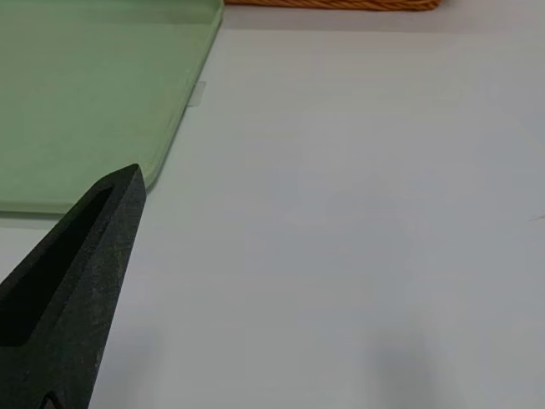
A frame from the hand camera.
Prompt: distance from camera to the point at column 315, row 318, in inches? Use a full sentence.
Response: The point at column 315, row 318 sits 8.7 in from the camera.

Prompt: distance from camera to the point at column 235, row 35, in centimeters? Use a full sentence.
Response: The point at column 235, row 35 has a depth from the camera of 41.0 cm.

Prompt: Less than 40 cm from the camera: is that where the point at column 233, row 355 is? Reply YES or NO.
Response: YES

